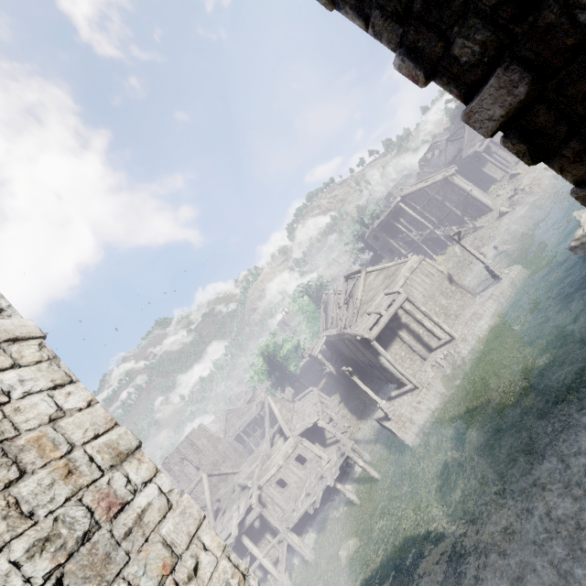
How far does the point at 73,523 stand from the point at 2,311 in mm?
2364

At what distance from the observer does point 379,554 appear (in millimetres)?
15188

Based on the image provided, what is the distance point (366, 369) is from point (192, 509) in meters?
27.8

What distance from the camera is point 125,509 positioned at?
2.54 meters

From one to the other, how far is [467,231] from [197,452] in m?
42.8

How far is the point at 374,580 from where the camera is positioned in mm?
14289

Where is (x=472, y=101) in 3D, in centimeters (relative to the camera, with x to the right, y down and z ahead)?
(164, -175, 268)

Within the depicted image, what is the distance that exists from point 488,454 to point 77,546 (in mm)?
16808

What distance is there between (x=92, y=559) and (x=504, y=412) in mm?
17869

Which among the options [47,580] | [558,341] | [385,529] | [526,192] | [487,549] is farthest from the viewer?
[526,192]

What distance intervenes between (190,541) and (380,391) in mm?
27906

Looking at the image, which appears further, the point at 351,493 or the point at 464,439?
the point at 351,493

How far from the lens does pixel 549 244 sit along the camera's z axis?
22125 millimetres

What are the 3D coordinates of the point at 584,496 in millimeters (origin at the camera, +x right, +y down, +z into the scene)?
(9183, 6415, 9227)

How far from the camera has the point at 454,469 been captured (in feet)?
48.8

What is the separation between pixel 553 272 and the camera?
19422 mm

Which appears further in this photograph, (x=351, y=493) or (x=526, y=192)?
(x=526, y=192)

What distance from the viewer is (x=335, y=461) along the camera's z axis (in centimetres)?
2139

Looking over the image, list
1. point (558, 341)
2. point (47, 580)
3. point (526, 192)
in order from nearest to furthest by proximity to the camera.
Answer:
point (47, 580)
point (558, 341)
point (526, 192)

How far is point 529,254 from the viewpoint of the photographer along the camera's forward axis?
23.4 metres

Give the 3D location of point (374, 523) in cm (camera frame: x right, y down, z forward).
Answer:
(479, 1346, 1712)

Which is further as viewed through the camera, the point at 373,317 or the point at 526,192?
the point at 526,192

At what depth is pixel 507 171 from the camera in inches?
1469
